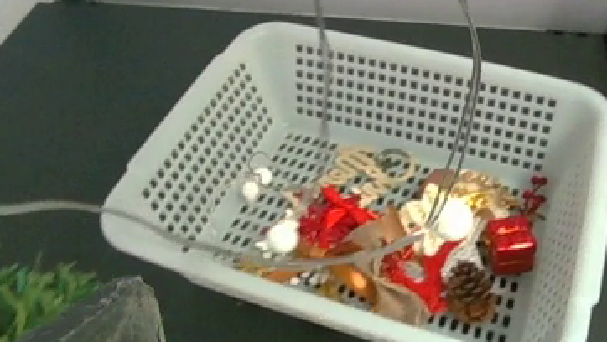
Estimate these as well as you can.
[request] Tell me whether the white bead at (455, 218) needs to go down or up in the image to reach the basket at (399, 93).
1) up
2) down
[reply] 1
[request] width of the pine cone more than 0.02 m?
1) Yes
2) No
[reply] 1
[request] Judging by the image, which way, down or up, should the basket at (399, 93) go to reach the pine cone?
1) down
2) up
[reply] 1
